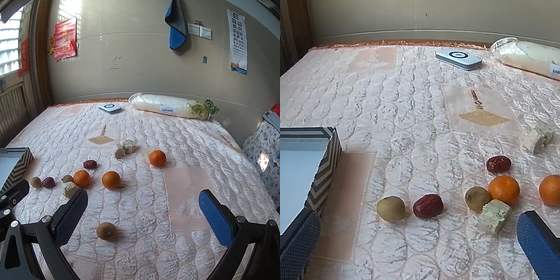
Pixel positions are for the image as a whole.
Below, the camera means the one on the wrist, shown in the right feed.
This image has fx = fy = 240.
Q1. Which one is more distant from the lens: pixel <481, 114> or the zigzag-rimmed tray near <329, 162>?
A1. Pixel <481, 114>.

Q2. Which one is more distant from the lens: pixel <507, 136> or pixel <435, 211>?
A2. Pixel <507, 136>.

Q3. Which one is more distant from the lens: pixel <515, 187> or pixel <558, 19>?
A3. Pixel <558, 19>.

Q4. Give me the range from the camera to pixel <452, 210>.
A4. 21.9 cm.

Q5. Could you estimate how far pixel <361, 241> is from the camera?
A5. 19.1 cm.

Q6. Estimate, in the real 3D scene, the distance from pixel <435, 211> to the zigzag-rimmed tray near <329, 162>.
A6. 11.9 cm.

